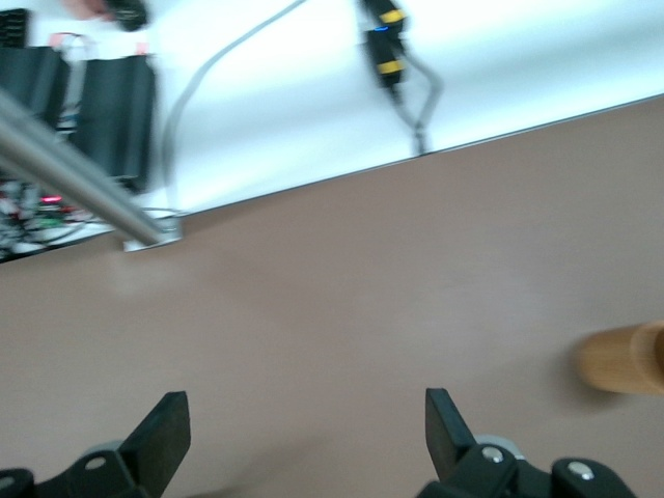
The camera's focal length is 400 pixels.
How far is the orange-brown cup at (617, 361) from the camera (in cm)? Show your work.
Real size ~ 7.7 cm
Endpoints: (617, 328), (617, 392)
Size in the image = 392 - 328 = 64 px
Depth = focal length * real size / size in the image = 400 * 7.7 / 64 = 48.1 cm
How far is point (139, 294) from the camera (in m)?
0.619
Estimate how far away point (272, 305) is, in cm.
60.1
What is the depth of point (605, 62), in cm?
68.2
